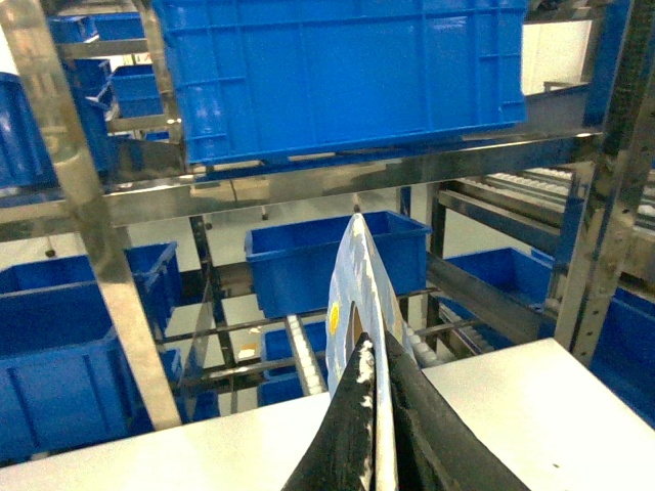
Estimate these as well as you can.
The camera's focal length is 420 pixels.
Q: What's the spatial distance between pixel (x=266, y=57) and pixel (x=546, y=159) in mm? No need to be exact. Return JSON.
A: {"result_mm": 384}
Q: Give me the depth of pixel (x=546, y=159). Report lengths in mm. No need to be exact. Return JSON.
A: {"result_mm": 555}
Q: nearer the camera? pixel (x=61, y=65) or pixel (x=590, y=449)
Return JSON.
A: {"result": "pixel (x=61, y=65)"}
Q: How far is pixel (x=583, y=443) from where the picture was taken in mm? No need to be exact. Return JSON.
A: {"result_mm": 528}
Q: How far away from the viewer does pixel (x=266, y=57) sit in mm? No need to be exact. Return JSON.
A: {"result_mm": 434}
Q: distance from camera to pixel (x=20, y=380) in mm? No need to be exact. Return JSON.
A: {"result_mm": 585}
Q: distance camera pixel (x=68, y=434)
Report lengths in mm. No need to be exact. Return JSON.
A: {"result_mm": 624}
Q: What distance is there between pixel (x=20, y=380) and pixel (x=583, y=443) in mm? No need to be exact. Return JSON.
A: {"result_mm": 774}
